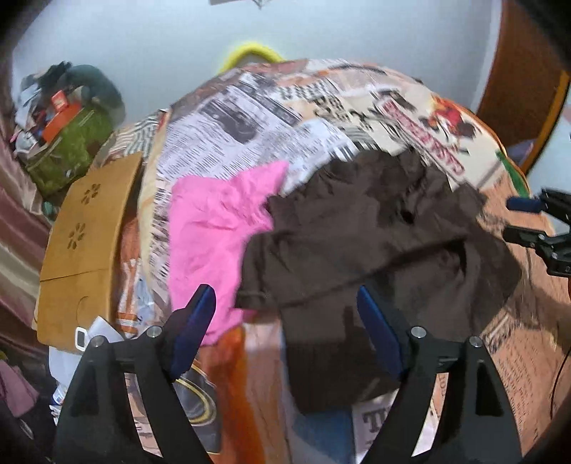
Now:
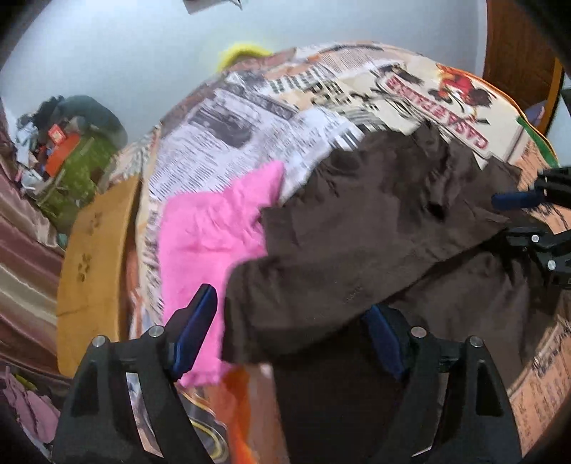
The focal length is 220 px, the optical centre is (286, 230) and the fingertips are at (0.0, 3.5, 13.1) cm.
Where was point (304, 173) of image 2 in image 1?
[305, 174]
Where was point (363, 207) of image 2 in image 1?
[352, 205]
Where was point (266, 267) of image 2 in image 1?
[278, 239]
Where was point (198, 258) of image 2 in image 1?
[206, 233]
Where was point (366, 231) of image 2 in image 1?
[353, 222]
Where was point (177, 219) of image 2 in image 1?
[190, 198]
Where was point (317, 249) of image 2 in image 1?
[316, 231]
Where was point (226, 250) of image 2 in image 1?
[230, 229]
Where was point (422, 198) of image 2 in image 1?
[398, 206]
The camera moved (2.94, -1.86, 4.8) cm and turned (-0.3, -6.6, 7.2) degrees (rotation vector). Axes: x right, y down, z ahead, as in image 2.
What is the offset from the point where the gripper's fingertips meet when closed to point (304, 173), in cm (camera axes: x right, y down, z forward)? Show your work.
In image 1: (305, 174)
Lens distortion: small
With the camera's turn undone = (305, 174) rotated by (0.3, 6.6, -7.2) degrees = (323, 168)
Parallax in x = 323 - 304 = 19 px
Pixels from centre = 323 - 286 = 37 px
Depth = (focal length * move right - pixels from centre * move ahead) / parallax = (220 * 2.94 - 37 * 4.8) / 19 = (646.8 - 177.6) / 19 = 469.2 / 19 = 24.7 cm
Right of the camera: about 2.1 cm
Down from the camera: about -6.6 cm
Offset = (right, down, depth) - fingertips = (2.1, -6.6, 24.7) - (0.0, 3.5, 13.1) = (2.1, -10.1, 11.6) cm
Would closing now pinch that exact spot? no
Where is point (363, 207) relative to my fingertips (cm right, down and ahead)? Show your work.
In image 1: (352, 205)
Lens distortion: small
With the camera's turn undone = (352, 205) rotated by (0.3, 6.6, -7.2) degrees = (377, 193)
Parallax in x = 377 - 363 = 14 px
Pixels from centre = 377 - 286 = 91 px
Depth = (focal length * move right - pixels from centre * move ahead) / parallax = (220 * 2.94 - 91 * 4.8) / 14 = (646.8 - 436.8) / 14 = 210 / 14 = 15.0 cm
Right of the camera: about 5.5 cm
Down from the camera: about -1.7 cm
Offset = (right, down, depth) - fingertips = (5.5, -1.7, 15.0) - (0.0, 3.5, 13.1) = (5.5, -5.2, 1.9) cm
Would closing now pinch that exact spot? no
